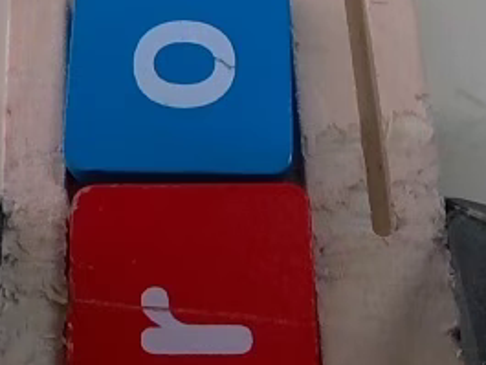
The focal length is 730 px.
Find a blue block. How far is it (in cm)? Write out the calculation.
Pixel: (180, 55)
Edges: (68, 76), (292, 76)
Span in the image = 292 − 68 = 224 px
True span ≈ 3.2 cm
Depth = focal length × true span ÷ span in the image = 730 × 3.2 ÷ 224 = 10.4 cm
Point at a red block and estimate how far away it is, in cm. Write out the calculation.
Pixel: (193, 296)
Edges: (68, 313), (314, 313)
Span in the image = 314 − 68 = 246 px
True span ≈ 3.1 cm
Depth = focal length × true span ÷ span in the image = 730 × 3.1 ÷ 246 = 9.2 cm
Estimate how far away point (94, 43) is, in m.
0.105
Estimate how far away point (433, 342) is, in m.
0.094
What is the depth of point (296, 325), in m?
0.090
